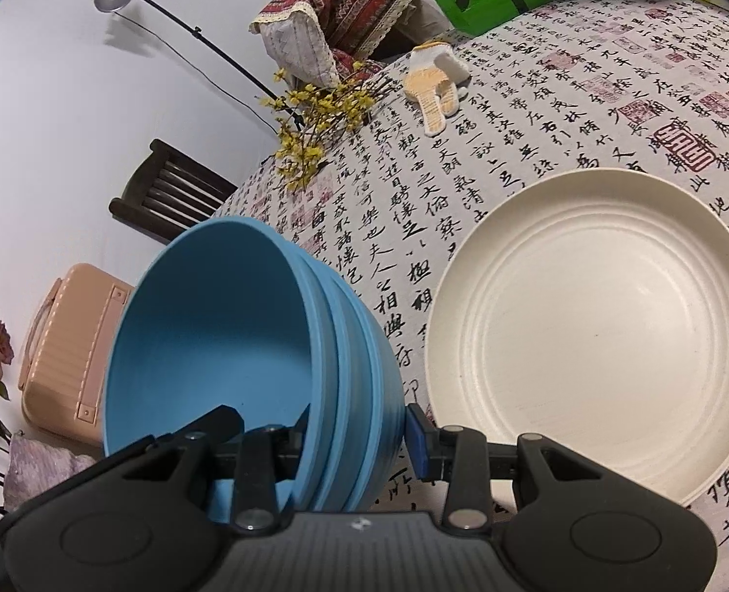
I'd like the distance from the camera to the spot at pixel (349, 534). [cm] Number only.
5.1
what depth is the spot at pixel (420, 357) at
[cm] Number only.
26.6
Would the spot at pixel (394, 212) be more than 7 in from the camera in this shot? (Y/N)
Y.
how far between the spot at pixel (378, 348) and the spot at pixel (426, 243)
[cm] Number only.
21.9
